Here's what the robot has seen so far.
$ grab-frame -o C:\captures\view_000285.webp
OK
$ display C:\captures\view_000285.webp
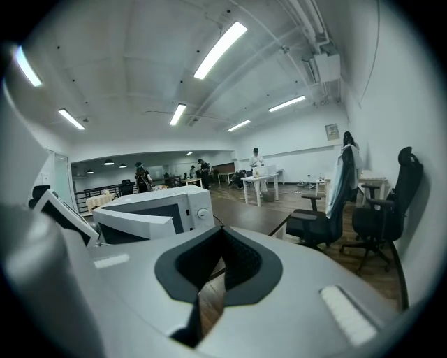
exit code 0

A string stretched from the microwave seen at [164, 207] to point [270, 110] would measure 4.03 metres.
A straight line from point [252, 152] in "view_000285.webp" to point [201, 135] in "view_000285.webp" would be 2.84 metres long.
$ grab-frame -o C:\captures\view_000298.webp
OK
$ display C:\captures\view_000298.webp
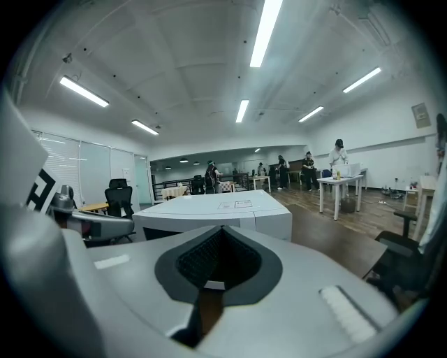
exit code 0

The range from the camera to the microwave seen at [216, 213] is 0.26 metres.
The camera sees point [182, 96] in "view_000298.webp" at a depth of 2.83 metres.
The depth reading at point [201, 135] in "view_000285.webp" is 5.26 metres.
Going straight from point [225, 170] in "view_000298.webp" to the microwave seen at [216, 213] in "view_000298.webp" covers 5.23 metres.
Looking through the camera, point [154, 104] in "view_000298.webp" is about 2.87 metres away.
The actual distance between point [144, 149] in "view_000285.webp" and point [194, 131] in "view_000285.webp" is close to 2.55 metres.
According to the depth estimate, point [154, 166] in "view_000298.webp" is 5.31 metres from the camera.
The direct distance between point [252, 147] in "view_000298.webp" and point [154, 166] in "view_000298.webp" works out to 5.34 metres.
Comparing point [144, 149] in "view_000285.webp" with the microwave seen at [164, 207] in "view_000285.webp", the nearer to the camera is the microwave seen at [164, 207] in "view_000285.webp".
